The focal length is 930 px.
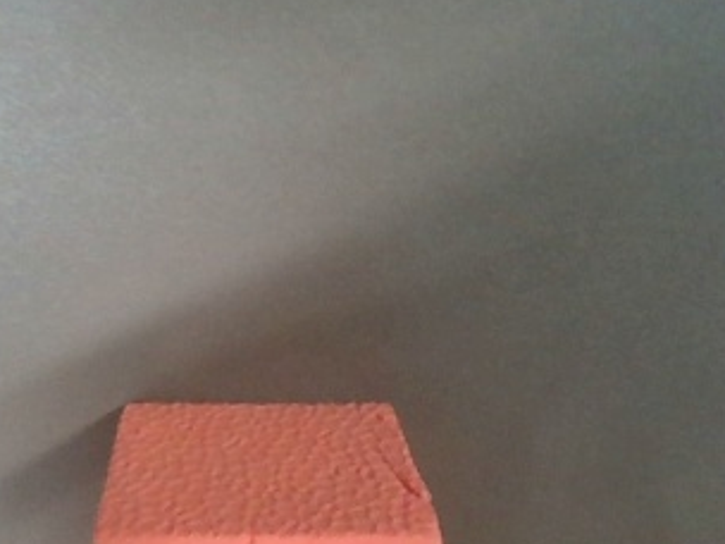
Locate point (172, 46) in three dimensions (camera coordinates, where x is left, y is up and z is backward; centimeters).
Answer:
(3.8, 4.4, -18.6)

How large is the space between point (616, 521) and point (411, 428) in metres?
0.056

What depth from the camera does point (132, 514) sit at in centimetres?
15.4

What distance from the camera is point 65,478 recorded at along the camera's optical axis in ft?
0.666

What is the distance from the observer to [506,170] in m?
0.201

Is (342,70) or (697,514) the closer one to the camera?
(342,70)

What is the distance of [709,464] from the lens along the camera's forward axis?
0.224 metres

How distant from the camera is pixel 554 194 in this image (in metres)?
0.204

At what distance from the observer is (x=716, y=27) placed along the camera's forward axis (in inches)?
7.90

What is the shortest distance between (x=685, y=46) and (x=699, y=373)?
0.229 ft

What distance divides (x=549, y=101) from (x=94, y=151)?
92 millimetres

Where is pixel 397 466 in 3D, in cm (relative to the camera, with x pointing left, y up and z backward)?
(-0.6, -3.7, -17.8)

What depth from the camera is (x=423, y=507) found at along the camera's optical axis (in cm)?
16.4

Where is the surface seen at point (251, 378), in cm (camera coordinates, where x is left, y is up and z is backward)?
(2.5, -2.4, -20.4)

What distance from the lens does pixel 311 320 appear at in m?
0.203

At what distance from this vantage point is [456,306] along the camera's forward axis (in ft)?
0.678

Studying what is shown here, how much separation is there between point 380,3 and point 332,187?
3.6cm

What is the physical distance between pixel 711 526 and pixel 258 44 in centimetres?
15.3

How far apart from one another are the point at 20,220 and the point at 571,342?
0.400 feet

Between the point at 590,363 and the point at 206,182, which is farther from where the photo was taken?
the point at 590,363
